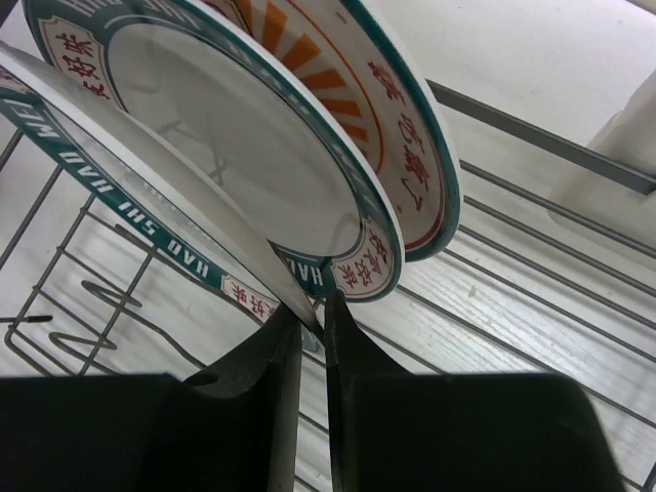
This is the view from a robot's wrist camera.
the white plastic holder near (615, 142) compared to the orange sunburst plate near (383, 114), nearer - the orange sunburst plate
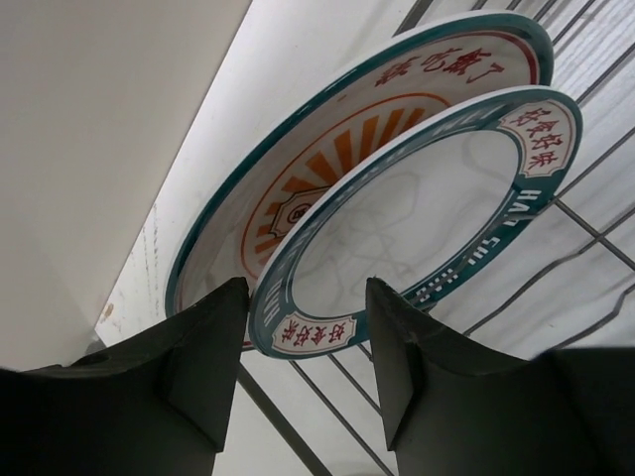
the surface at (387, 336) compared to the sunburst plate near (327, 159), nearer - the surface at (387, 336)
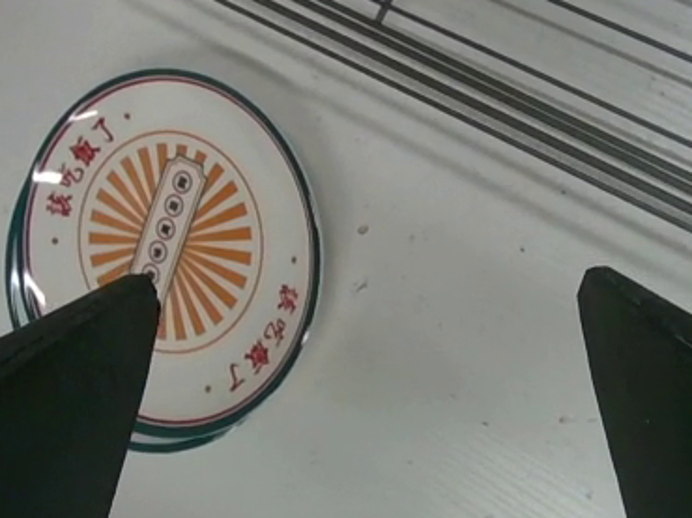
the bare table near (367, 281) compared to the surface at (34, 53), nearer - the bare table near (367, 281)
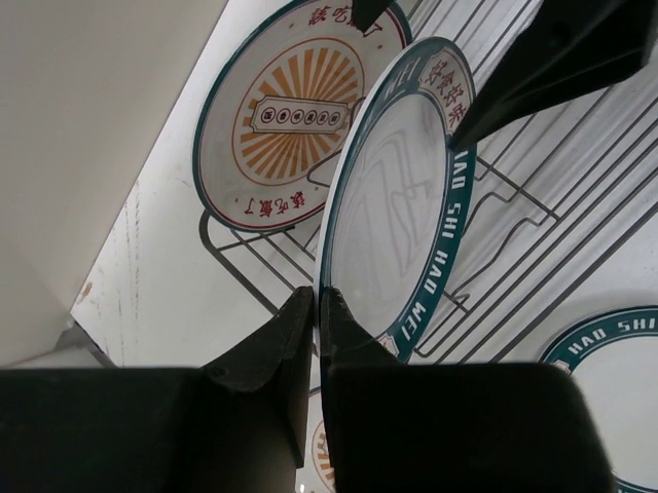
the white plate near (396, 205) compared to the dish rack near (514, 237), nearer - the white plate
